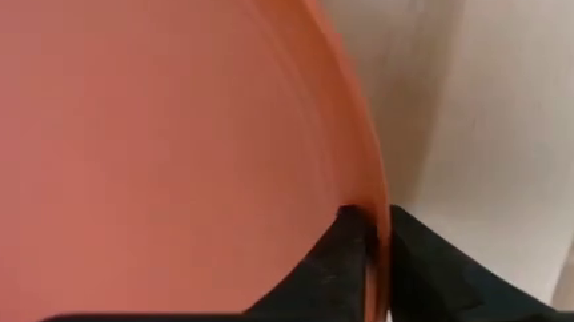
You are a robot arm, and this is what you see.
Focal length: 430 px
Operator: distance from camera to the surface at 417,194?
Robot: Estimated at 106 mm.
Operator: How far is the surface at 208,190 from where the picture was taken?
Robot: Close to 115 mm.
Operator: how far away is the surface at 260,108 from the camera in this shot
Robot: It's about 104 mm away.
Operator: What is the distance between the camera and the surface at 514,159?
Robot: I'd say 97 mm.
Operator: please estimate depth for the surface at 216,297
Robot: About 124 mm.
